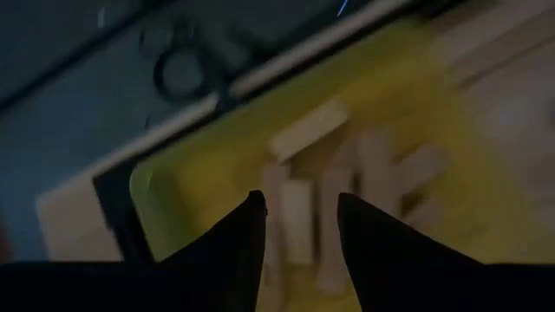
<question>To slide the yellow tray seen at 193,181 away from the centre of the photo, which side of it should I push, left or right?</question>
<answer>Right.</answer>
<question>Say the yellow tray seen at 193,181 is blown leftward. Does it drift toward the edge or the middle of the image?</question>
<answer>The edge.</answer>
